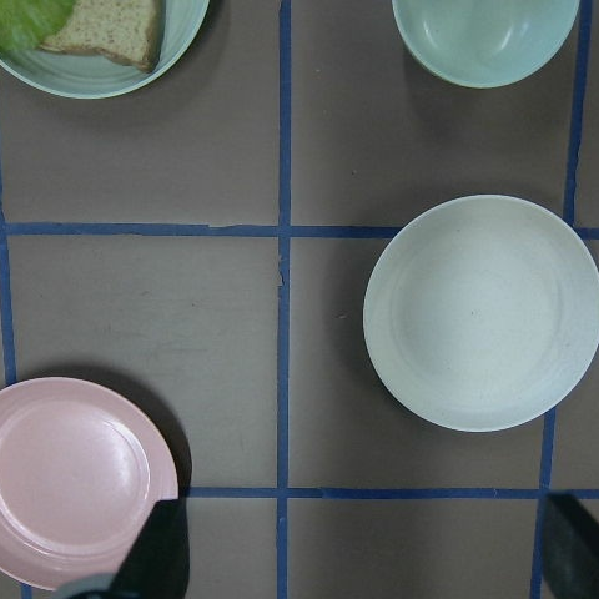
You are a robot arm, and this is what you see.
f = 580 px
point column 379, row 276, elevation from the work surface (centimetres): 2.0
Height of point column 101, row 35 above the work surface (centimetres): 2.8
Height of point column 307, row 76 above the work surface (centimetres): 0.0
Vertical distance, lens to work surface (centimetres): 49.9
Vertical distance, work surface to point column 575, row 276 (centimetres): 1.9
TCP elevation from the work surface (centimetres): 35.0
